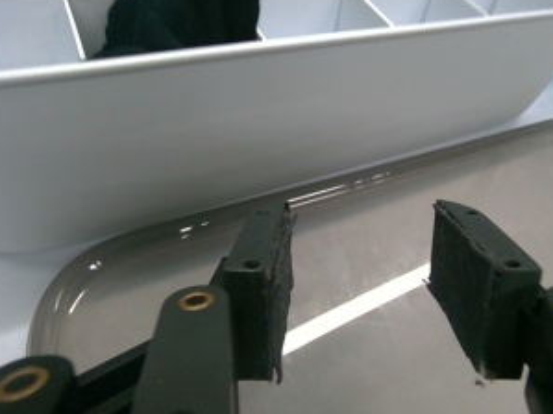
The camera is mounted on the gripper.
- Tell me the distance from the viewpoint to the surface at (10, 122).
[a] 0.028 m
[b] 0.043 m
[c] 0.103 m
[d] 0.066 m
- [c] 0.103 m
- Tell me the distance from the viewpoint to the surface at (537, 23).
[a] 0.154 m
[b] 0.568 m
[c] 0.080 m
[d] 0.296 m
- [a] 0.154 m
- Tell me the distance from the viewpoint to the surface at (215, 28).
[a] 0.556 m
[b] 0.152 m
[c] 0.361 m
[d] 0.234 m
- [b] 0.152 m
